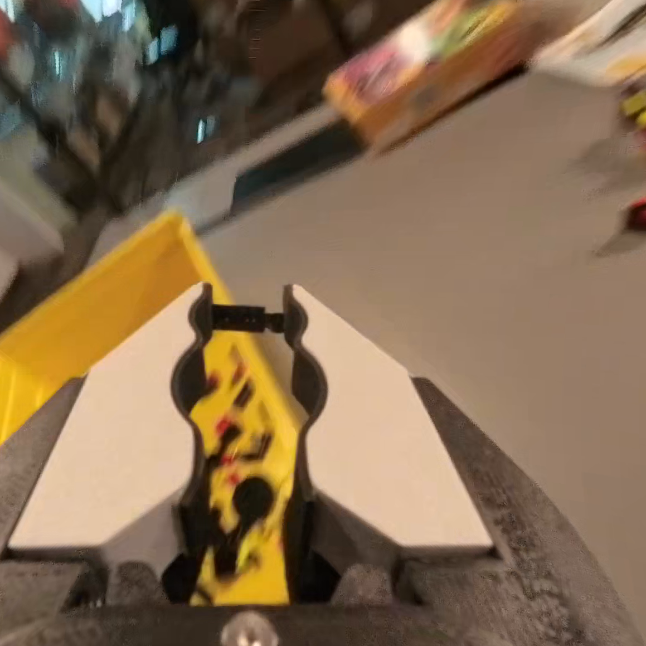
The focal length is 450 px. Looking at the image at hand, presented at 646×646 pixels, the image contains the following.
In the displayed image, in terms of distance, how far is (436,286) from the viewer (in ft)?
1.089

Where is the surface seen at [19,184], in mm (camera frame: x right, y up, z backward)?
(-2204, 1004, -2957)

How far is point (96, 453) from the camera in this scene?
0.235 feet

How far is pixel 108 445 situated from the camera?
0.073m

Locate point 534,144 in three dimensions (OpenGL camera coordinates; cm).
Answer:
(15.8, 13.9, -38.4)

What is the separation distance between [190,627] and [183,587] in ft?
0.799

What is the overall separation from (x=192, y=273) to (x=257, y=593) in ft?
0.848

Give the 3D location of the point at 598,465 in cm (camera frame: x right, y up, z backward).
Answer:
(12.1, -6.4, -22.3)

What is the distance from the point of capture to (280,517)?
0.260 m

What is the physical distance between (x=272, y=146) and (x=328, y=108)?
86 mm

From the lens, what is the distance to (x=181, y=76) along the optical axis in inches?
156.02

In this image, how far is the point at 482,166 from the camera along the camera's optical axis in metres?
0.393

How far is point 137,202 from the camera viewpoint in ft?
9.340

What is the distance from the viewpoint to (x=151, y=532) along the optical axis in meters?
0.062

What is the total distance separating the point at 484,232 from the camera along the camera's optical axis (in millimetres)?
345
